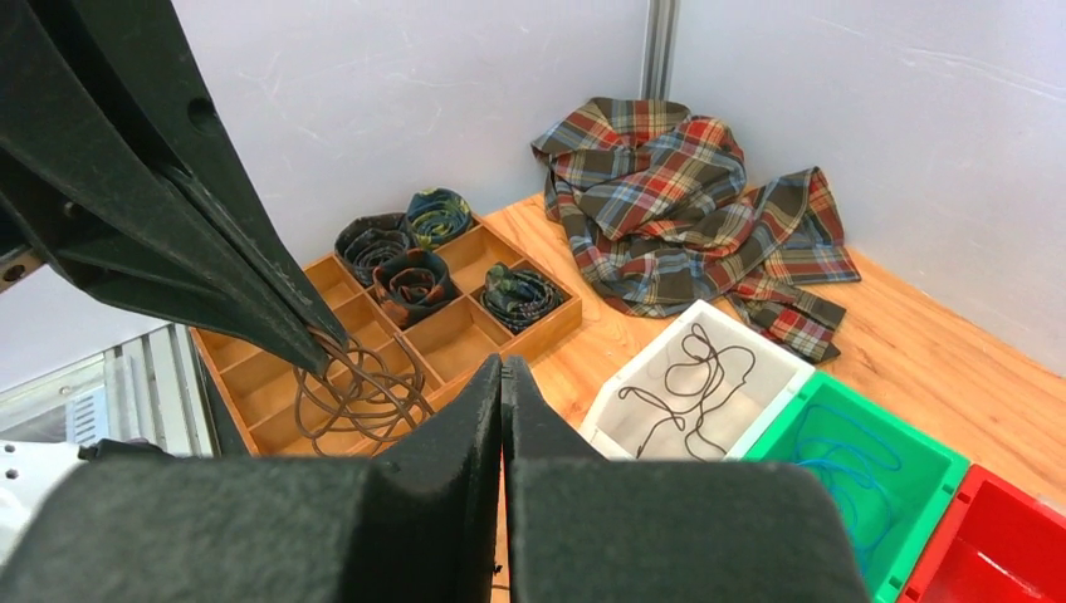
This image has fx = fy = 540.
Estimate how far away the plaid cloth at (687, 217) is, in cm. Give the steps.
Actual size ≈ 39.7 cm
Edges: (547, 180), (850, 260)
Size in the image = sqrt((850 - 547)^2 + (260 - 180)^2) = 313 px
Distance = focal length * actual size / size in the image = 540 * 39.7 / 313 = 68.5 cm
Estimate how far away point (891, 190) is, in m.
0.595
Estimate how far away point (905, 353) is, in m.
0.560
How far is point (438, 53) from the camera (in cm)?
62.7
